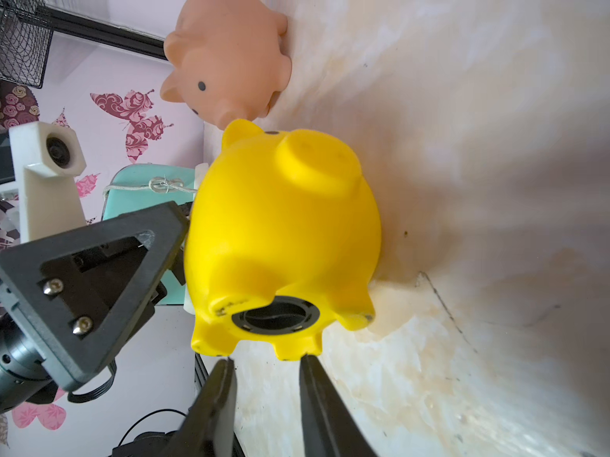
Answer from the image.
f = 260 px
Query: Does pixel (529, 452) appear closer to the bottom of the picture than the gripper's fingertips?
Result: yes
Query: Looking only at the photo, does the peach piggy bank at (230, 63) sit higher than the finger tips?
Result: yes
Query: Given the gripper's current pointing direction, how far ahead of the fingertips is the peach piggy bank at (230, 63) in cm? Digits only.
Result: 18.8
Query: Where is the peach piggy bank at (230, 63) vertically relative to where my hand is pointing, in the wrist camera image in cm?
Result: 10.2 up
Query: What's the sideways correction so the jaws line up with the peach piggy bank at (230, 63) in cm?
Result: 3.2 left
